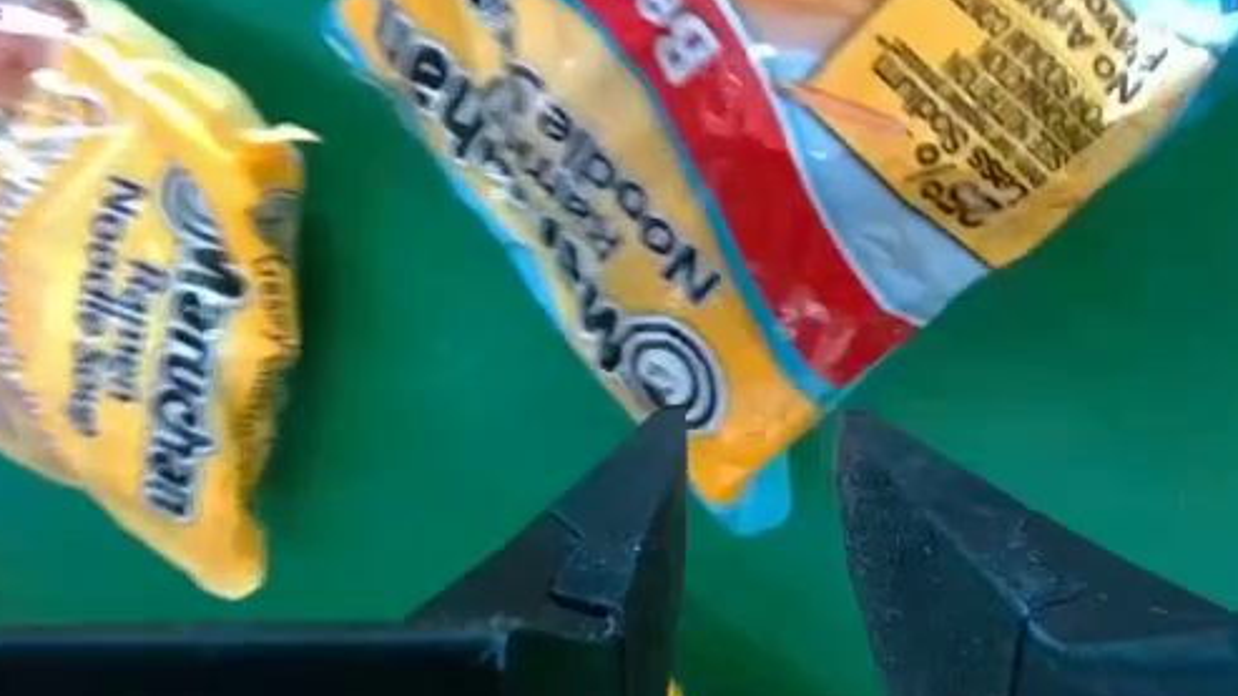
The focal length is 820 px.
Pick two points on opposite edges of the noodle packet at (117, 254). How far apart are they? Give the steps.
Physical span ≈ 13.3 cm
Edge pixels: (108, 2), (127, 529)
Span in the image = √((127 - 108)² + (529 - 2)²) = 527 px
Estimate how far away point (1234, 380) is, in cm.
14.1
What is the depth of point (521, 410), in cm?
19.7
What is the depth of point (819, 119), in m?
0.106
